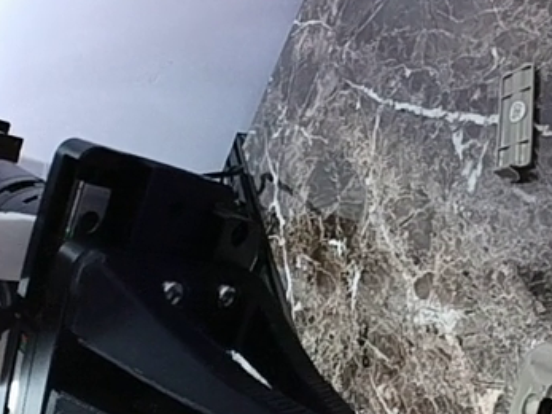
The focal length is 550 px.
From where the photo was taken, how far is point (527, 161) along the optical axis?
0.764 feet

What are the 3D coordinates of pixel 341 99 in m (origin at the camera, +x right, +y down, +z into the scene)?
(0.057, -0.095, 0.472)

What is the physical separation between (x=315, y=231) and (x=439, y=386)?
0.21 m

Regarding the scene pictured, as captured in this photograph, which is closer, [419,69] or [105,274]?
[105,274]

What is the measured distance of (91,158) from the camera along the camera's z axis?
0.14 m

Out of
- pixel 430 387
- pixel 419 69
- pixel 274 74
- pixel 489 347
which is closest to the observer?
pixel 489 347

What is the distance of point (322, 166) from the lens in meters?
0.47

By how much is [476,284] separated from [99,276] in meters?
0.19

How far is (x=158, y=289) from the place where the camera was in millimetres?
128

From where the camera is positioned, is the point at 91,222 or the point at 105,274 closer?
the point at 105,274

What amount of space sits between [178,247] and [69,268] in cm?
4.3

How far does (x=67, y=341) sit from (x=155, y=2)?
0.65m

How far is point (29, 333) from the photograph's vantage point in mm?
134

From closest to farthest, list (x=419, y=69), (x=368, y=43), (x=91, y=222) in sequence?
(x=91, y=222)
(x=419, y=69)
(x=368, y=43)

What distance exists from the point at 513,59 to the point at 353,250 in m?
0.17

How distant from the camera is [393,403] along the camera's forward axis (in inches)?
11.22

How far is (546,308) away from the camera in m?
0.20

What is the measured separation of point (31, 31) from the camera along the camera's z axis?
2.228 feet

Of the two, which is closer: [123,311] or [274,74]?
[123,311]

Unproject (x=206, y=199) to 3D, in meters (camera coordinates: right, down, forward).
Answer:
(-0.022, -0.002, 0.167)

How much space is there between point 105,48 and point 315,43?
31.4cm

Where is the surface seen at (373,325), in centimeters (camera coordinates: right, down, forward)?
(6.0, 7.3, 32.8)

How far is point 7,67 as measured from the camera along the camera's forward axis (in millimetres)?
696
